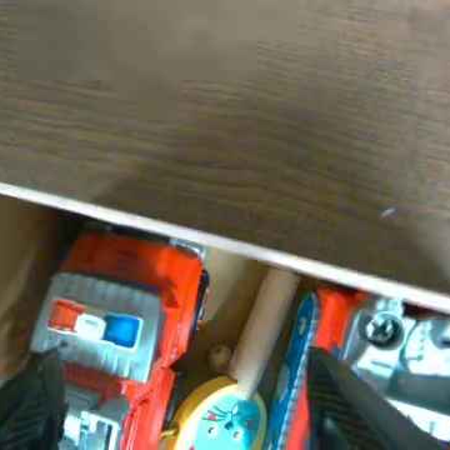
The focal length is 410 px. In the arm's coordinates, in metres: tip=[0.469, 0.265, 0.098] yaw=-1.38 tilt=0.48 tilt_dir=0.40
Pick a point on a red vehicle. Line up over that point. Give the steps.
Red vehicle: at (118, 318)
Going straight down, the gripper lands at: (191, 320)
Gap right in the picture: about -0.022 m
Gap up in the picture: about 0.006 m
Picture right, in the arm's axes = (cos(yaw), sin(yaw)) = (cos(-1.38), sin(-1.38)) = (0.190, -0.982)
Picture up, in the arm's axes = (-sin(yaw), cos(yaw)) = (0.982, 0.190)
Move = gap right * picture right + gap up * picture up = -0.022 * (0.190, -0.982) + 0.006 * (0.982, 0.190) = (0.002, 0.023) m
Target = tip + move = (0.469, 0.265) + (0.002, 0.023) = (0.471, 0.288) m
Length of the move = sqrt(0.002^2 + 0.023^2) = 0.023 m
Lined up before the move (within 0.02 m)? 0.023 >= 0.02, so no
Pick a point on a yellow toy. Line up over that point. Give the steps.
Yellow toy: at (214, 419)
Going straight down, the gripper lands at: (191, 320)
Gap right in the picture: about 0.009 m
Gap up in the picture: about -0.042 m
Picture right, in the arm's axes = (cos(yaw), sin(yaw)) = (cos(-1.38), sin(-1.38)) = (0.190, -0.982)
Picture up, in the arm's axes = (-sin(yaw), cos(yaw)) = (0.982, 0.190)
Move = gap right * picture right + gap up * picture up = 0.009 * (0.190, -0.982) + (-0.042) * (0.982, 0.190) = (-0.040, -0.017) m
Target = tip + move = (0.469, 0.265) + (-0.040, -0.017) = (0.429, 0.248) m
Length of the move = sqrt((-0.040)^2 + (-0.017)^2) = 0.043 m
Lined up before the move (within 0.02 m)? 0.043 >= 0.02, so no
